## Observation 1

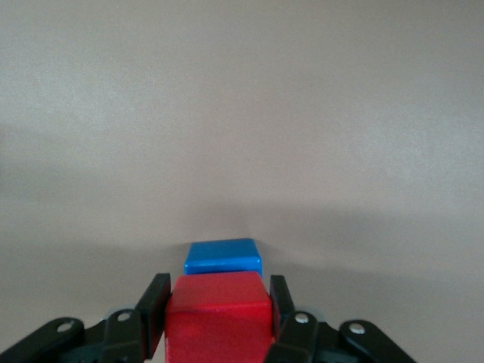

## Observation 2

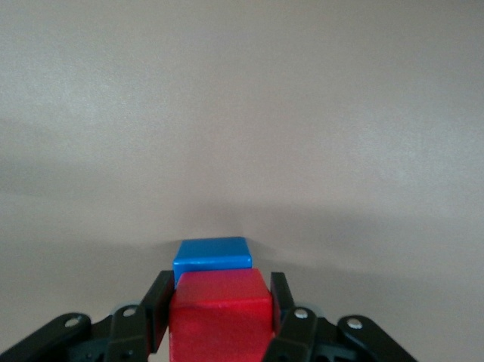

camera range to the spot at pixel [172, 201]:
0.220 m.
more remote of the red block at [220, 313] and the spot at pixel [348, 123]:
The spot at pixel [348, 123].
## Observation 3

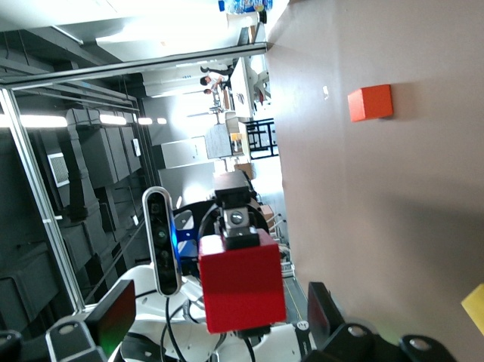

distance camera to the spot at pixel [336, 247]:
0.831 m.
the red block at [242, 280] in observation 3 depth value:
0.220 m.
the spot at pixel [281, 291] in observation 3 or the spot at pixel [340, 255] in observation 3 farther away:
The spot at pixel [340, 255] in observation 3.
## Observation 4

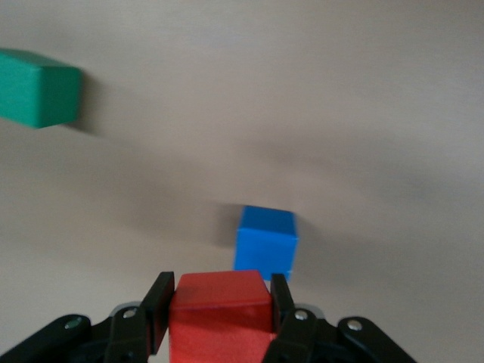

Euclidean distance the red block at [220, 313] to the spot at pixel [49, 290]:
0.310 m.
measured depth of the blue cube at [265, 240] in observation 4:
0.239 m.
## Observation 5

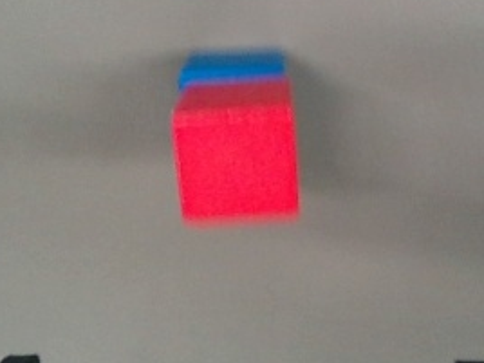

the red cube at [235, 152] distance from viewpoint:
0.287 m.
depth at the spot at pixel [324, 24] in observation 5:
0.353 m.
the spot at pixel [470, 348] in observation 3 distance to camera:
0.385 m.
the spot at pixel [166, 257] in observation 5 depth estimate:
0.408 m.
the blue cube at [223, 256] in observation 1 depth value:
0.194 m.
